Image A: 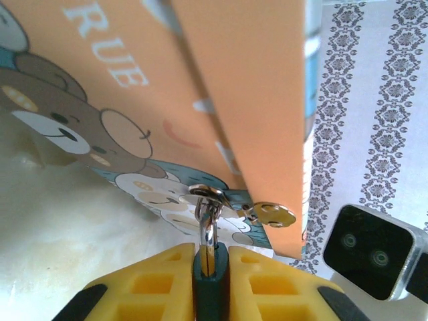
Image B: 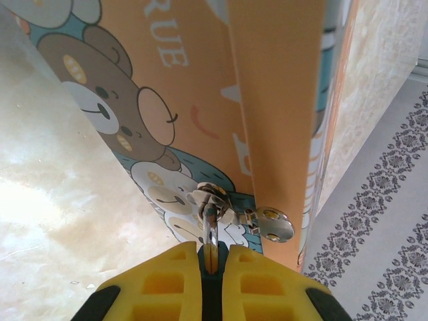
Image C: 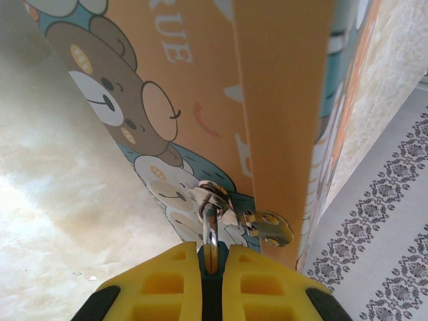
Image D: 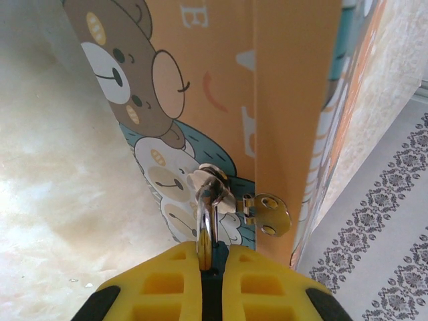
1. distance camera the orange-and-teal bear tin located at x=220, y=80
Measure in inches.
2.2 inches
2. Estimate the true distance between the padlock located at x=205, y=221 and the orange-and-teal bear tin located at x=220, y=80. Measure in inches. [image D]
1.6 inches
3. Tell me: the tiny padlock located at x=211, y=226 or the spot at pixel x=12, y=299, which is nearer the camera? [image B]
the tiny padlock located at x=211, y=226
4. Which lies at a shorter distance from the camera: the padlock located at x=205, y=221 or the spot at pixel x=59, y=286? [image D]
the padlock located at x=205, y=221
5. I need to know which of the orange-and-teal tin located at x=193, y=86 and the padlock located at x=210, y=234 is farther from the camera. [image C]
the padlock
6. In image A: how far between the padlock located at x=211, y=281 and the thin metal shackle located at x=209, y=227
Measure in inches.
0.6 inches
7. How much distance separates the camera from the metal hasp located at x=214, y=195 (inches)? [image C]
3.3 inches
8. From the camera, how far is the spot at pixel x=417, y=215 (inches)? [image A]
23.0 inches
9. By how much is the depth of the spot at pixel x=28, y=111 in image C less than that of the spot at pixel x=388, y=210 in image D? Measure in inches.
20.0 inches
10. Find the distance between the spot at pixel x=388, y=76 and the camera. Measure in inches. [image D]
16.8 inches
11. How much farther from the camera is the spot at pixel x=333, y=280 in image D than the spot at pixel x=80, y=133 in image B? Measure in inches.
18.9 inches
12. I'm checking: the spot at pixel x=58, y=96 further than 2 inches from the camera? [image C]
yes
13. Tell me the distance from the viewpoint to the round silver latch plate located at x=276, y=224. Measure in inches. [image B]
3.3 inches
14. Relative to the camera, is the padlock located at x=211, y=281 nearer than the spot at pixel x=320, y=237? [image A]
yes
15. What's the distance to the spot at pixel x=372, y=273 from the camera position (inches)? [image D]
23.1 inches
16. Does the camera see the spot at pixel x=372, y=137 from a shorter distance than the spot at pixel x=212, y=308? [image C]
no
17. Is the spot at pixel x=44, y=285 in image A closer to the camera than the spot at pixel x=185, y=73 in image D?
no
